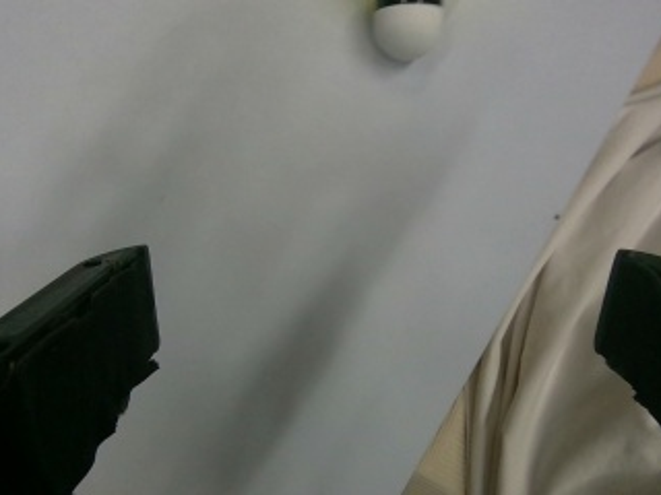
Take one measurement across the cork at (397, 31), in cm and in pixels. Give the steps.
True size ≈ 2.7 cm
Edges: (370, 31), (441, 31)
Size in pixels = 441 - 370 = 71 px
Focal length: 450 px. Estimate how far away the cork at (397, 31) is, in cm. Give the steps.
Depth = focal length * true size / size in pixels = 450 * 2.7 / 71 = 17.1 cm
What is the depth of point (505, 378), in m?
0.244
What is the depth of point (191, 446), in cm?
17.6
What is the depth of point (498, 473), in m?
0.234
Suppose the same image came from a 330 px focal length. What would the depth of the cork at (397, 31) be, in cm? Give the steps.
Depth = focal length * true size / size in pixels = 330 * 2.7 / 71 = 12.5 cm
